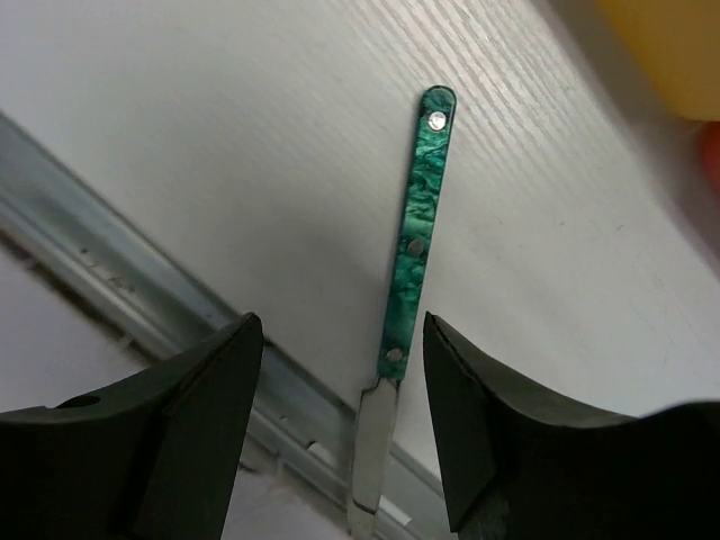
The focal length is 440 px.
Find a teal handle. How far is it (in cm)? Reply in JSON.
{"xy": [439, 100], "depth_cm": 15.2}
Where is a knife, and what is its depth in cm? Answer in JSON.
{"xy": [374, 421], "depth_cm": 20.3}
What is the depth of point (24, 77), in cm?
15.5
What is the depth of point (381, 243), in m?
0.176
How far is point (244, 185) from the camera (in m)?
0.168
